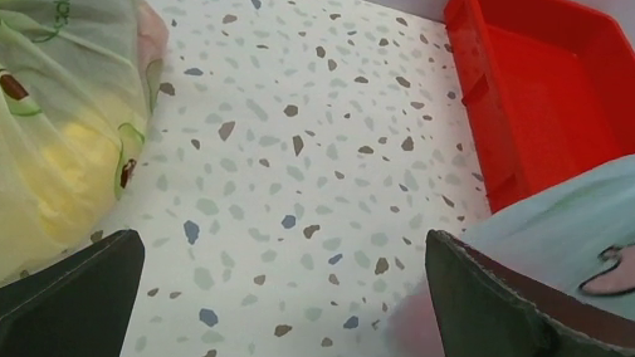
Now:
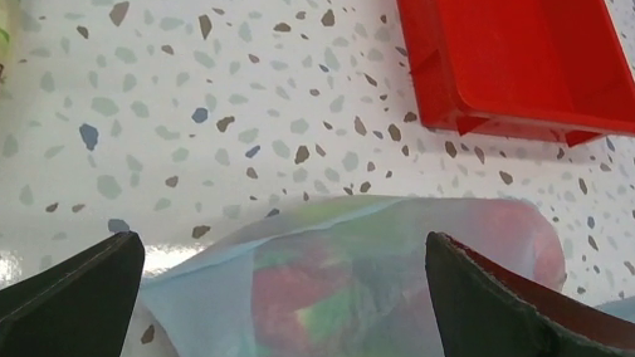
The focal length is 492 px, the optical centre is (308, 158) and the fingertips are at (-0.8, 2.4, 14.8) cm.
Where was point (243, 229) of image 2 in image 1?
[322, 332]
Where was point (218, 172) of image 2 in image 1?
[302, 275]
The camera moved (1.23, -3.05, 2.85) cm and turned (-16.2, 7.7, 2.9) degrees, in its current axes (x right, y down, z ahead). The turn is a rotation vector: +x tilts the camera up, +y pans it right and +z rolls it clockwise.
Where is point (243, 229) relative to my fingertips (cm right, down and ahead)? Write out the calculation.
In image 1: (322, 332)
Lens distortion: small
Corrected for the turn = (322, 332) rotated by (16.2, -7.7, -2.9) degrees = (261, 187)
Shift in y = 187 - 229 = -42 px
Pixels from centre = 187 - 158 = 29 px
Depth = (focal length · move down - pixels from centre · move ahead) / shift = (492 · (-3.05) - 29 · 2.85) / (-42) = (-1500.6 - 82.65) / (-42) = -1583.25 / (-42) = 37.7 cm
Right of the camera = (x - centre x) · depth / focal length = (243 - 308) · 37.7 / 492 = -5.0 cm
Down from the camera = (y - centre y) · depth / focal length = (229 - 158) · 37.7 / 492 = 5.4 cm
From the fingertips = (right, down, depth) - fingertips = (-5.0, 5.4, 37.7) - (-0.8, 2.4, 14.8) = (-4.2, 3.0, 22.9) cm
Would the fingertips close on that exact spot? no
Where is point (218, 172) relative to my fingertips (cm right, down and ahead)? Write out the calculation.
In image 1: (302, 275)
Lens distortion: small
Corrected for the turn = (302, 275) rotated by (16.2, -7.7, -2.9) degrees = (238, 136)
Shift in y = 136 - 172 = -36 px
Pixels from centre = 136 - 158 = -22 px
Depth = (focal length · move down - pixels from centre · move ahead) / shift = (492 · (-3.05) - (-22) · 2.85) / (-36) = (-1500.6 - (-62.7)) / (-36) = -1437.9 / (-36) = 39.9 cm
Right of the camera = (x - centre x) · depth / focal length = (218 - 308) · 39.9 / 492 = -7.3 cm
Down from the camera = (y - centre y) · depth / focal length = (172 - 158) · 39.9 / 492 = 1.1 cm
From the fingertips = (right, down, depth) - fingertips = (-7.3, 1.1, 39.9) - (-0.8, 2.4, 14.8) = (-6.5, -1.3, 25.1) cm
Would the fingertips close on that exact spot? no
